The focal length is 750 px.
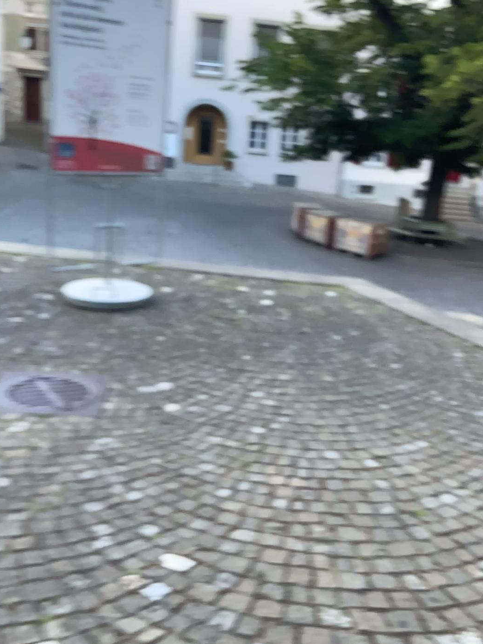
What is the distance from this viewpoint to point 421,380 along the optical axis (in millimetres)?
4472

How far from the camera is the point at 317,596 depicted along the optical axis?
2.27 meters

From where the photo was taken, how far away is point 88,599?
2183 mm

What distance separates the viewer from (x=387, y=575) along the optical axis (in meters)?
2.41

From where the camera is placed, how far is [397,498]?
9.77ft

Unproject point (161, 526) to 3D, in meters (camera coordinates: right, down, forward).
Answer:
(-0.28, 0.72, 2.64)

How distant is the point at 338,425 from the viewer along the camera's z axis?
371cm

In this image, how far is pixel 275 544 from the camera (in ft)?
8.42

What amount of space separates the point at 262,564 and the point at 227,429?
3.93 feet

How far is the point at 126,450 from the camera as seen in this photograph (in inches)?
130

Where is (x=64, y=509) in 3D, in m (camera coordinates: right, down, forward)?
(-0.64, 0.67, 2.72)

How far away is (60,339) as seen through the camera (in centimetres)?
477

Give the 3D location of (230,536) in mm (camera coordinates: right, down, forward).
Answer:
(-36, 745, 2597)
